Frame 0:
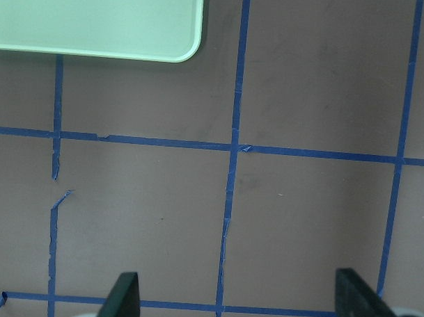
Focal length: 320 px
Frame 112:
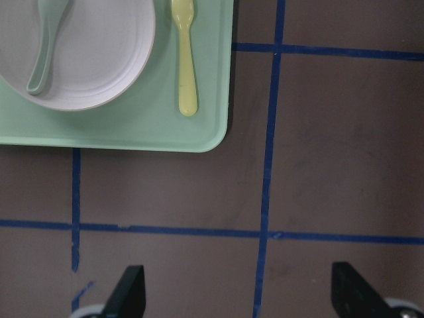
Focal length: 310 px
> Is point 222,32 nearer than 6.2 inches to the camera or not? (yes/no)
No.
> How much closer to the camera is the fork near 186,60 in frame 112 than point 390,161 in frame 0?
3.5 inches.
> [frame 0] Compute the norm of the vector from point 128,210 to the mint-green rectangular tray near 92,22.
10.1 inches.
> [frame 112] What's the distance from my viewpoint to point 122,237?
15.7 inches.
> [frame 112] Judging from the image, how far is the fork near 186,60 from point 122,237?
9.4 inches.
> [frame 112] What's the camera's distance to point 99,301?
16.1 inches.
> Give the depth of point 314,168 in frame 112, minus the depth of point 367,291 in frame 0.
10.5 inches.
